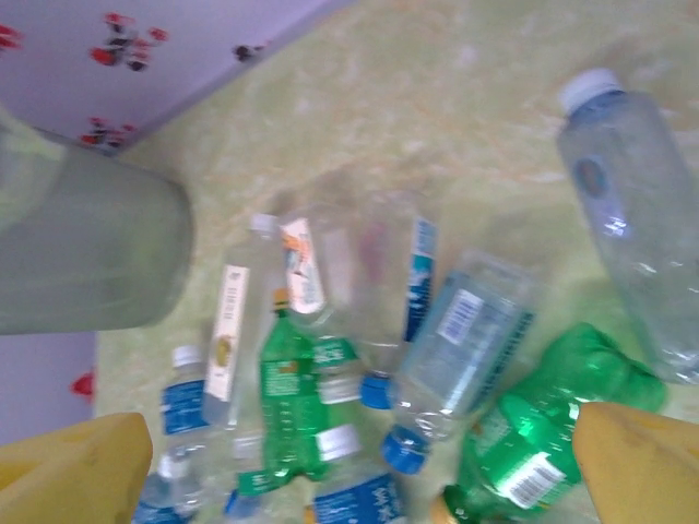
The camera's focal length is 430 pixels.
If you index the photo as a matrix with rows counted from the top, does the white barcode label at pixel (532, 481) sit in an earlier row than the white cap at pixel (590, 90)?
No
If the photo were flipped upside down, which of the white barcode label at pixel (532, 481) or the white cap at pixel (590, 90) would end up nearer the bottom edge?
The white cap
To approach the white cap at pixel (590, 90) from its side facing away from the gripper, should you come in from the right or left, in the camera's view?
Right
